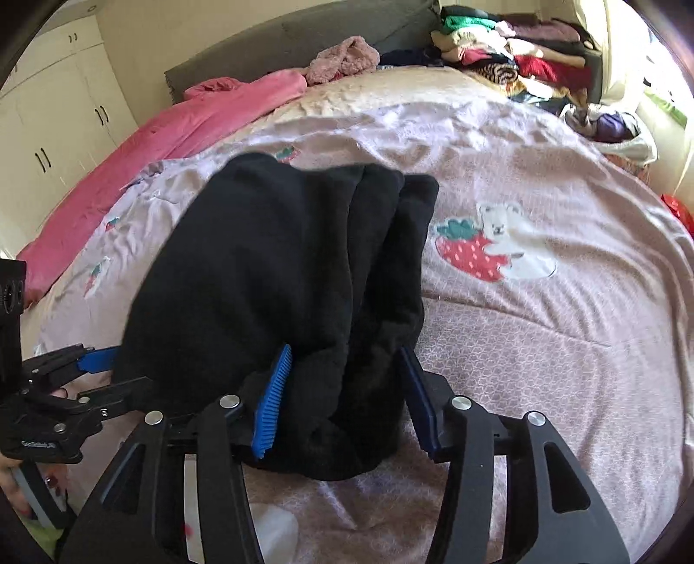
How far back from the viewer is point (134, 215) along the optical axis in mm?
408

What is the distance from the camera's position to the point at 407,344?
117mm

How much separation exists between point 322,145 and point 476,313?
0.977 ft

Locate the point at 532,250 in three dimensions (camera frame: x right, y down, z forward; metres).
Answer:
(0.138, -0.026, 0.160)

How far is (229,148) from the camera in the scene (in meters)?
0.463

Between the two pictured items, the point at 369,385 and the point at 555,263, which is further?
the point at 555,263

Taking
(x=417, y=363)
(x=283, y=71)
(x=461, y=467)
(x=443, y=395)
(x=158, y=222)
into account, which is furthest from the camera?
(x=283, y=71)

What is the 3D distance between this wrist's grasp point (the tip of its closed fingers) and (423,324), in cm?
4.7

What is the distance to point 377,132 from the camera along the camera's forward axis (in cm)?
30.5

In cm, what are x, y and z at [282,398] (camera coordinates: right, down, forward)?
(-2.4, 4.3, 9.3)

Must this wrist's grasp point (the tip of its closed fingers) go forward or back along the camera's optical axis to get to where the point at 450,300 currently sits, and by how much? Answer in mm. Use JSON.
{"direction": "forward", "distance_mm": 20}

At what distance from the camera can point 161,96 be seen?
61.85 inches

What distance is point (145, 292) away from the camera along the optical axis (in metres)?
0.137

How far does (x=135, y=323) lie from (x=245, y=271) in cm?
8.8

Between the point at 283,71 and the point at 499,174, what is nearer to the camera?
the point at 499,174

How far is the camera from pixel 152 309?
128mm

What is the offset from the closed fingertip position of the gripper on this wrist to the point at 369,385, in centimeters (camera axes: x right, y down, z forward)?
(0.9, 0.6, -2.4)

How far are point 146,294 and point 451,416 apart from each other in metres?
0.175

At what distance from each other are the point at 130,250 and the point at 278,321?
0.382 m

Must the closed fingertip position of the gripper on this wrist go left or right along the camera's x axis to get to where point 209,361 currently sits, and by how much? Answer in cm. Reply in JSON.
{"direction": "left", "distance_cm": 6.7}

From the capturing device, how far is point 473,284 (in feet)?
0.502

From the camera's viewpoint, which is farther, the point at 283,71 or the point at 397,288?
the point at 283,71

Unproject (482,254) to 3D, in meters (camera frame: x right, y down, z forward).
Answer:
(0.097, -0.021, 0.169)

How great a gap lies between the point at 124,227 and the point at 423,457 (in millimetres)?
597

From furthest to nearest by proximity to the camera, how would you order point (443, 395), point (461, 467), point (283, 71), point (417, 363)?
point (283, 71)
point (417, 363)
point (443, 395)
point (461, 467)

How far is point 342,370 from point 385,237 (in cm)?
8.0

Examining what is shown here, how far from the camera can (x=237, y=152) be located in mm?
420
